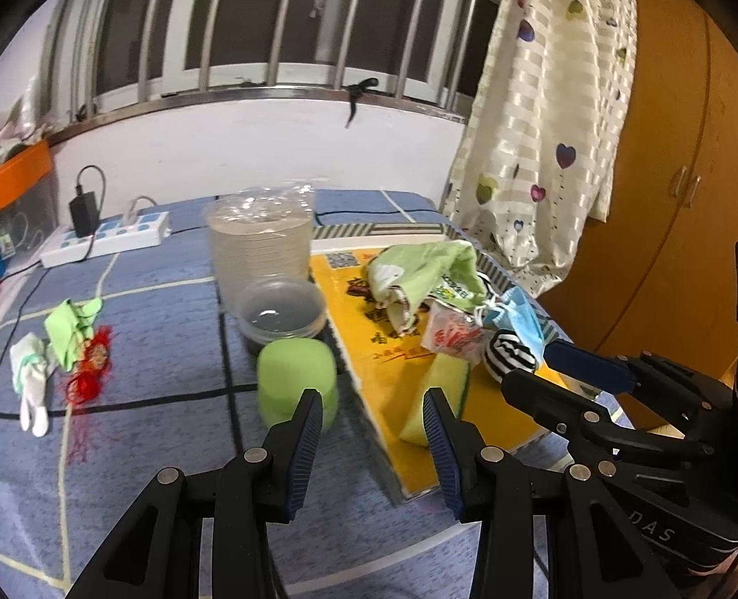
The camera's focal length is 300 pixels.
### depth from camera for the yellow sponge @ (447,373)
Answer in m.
It's roughly 0.204m from the lens.

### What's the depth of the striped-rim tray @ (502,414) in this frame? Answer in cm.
The depth is 23.1cm.

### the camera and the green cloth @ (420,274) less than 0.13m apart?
No

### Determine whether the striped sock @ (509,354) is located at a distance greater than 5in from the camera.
Yes

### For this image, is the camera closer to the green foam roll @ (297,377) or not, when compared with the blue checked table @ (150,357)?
Yes

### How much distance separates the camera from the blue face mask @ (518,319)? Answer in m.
The depth is 0.259m.

